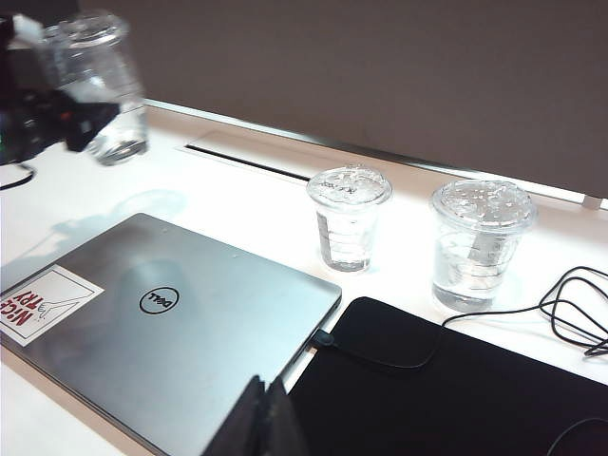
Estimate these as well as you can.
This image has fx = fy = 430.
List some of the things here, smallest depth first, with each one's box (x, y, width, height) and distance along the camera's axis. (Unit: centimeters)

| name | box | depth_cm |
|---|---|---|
| black mouse pad | [290, 297, 318, 159] | 37.3 |
| silver Dell laptop | [0, 214, 341, 242] | 42.6 |
| black cable | [312, 266, 296, 104] | 47.7 |

